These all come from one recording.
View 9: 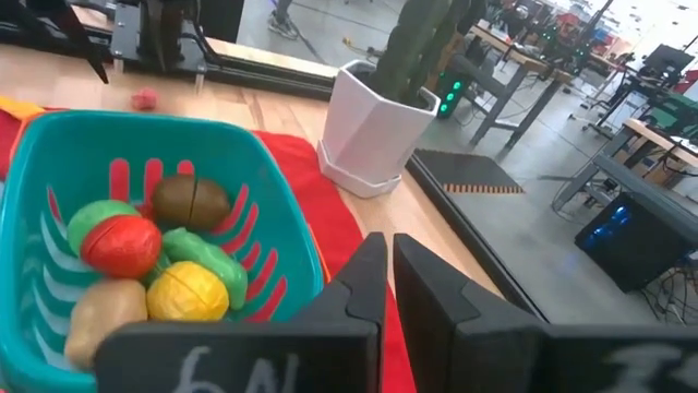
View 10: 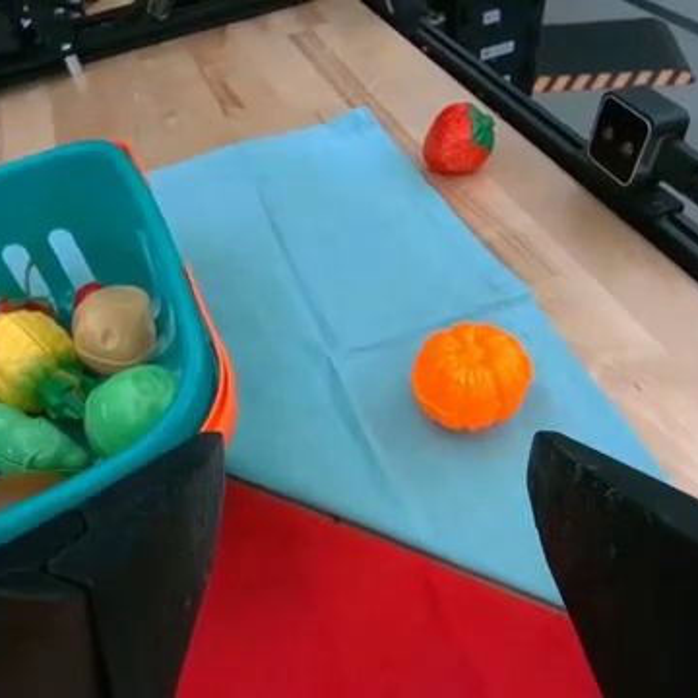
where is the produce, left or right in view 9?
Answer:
left
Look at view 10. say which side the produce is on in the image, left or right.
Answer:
left
